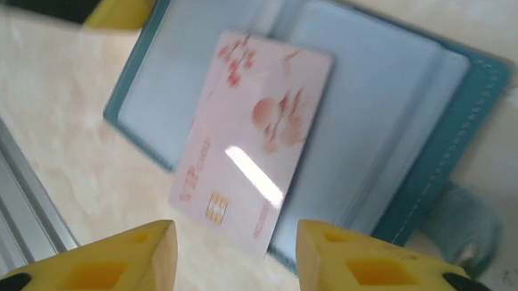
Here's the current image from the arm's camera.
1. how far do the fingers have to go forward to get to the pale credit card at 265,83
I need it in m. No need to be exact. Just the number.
0.07
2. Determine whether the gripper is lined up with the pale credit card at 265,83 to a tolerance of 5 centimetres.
yes
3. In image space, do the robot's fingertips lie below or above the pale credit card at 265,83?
below
